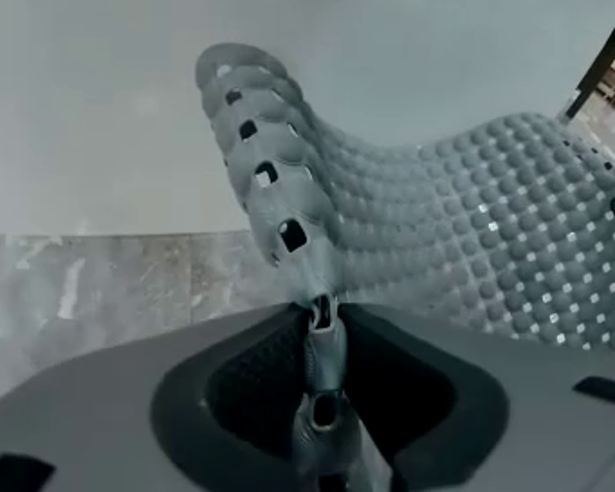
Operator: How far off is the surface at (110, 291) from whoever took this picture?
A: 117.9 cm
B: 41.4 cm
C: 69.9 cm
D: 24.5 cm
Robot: B
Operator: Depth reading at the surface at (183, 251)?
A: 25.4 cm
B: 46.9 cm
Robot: B
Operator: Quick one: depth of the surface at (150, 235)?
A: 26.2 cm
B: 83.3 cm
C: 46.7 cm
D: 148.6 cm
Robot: C
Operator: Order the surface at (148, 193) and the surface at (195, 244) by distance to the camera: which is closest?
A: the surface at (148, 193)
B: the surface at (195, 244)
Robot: A
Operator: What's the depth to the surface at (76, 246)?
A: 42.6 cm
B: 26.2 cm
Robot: A
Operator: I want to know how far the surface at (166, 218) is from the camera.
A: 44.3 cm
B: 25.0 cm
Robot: A
